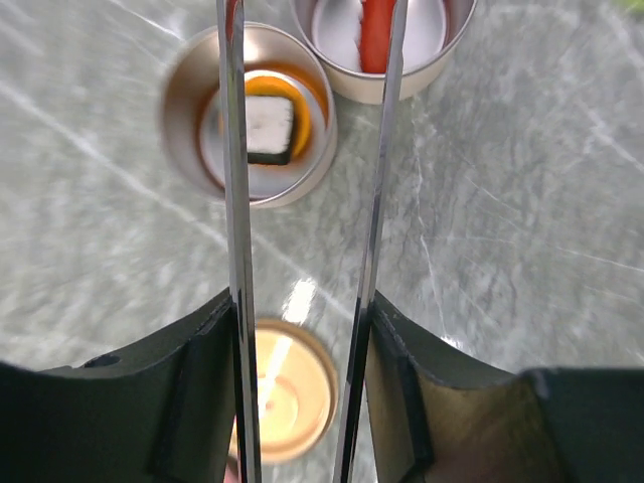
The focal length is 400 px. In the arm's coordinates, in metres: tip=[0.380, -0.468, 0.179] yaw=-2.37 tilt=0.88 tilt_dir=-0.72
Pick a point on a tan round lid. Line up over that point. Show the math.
Tan round lid: pixel (296, 371)
Where the gripper would land: (334, 266)
Gap right in the picture ~ -0.028 m
Gap up in the picture ~ -0.082 m
Picture right, in the arm's axes = (cos(yaw), sin(yaw)) = (cos(-2.37), sin(-2.37)) = (-0.717, -0.697)
Picture up, in the arm's axes = (-sin(yaw), cos(yaw)) = (0.697, -0.717)
Move = gap right * picture right + gap up * picture up = -0.028 * (-0.717, -0.697) + (-0.082) * (0.697, -0.717) = (-0.037, 0.078) m
New position = tip + move = (0.380, -0.468) + (-0.037, 0.078) = (0.343, -0.390) m
Length of the move = sqrt((-0.037)**2 + 0.078**2) = 0.086 m
Lined up before moving (within 0.02 m)? 0.086 >= 0.02, so no
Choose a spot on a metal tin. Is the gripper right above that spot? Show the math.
Metal tin: pixel (327, 22)
Where the gripper would land: (334, 266)
Gap right in the picture ~ -0.005 m
Gap up in the picture ~ 0.185 m
Picture right, in the arm's axes = (cos(yaw), sin(yaw)) = (cos(-2.37), sin(-2.37)) = (-0.717, -0.697)
Picture up, in the arm's axes = (-sin(yaw), cos(yaw)) = (0.697, -0.717)
Move = gap right * picture right + gap up * picture up = -0.005 * (-0.717, -0.697) + 0.185 * (0.697, -0.717) = (0.133, -0.129) m
New position = tip + move = (0.380, -0.468) + (0.133, -0.129) = (0.513, -0.597) m
Length of the move = sqrt(0.133**2 + (-0.129)**2) = 0.185 m
Lined up (within 0.02 m)? 0.185 >= 0.02, so no
